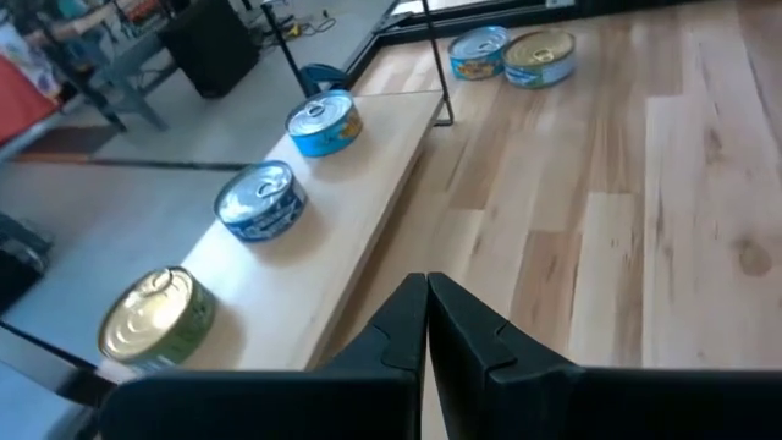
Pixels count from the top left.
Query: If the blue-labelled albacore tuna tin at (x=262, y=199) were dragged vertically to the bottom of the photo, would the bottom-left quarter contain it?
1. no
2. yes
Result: 2
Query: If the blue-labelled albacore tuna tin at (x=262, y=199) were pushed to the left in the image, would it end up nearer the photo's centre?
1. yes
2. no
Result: 2
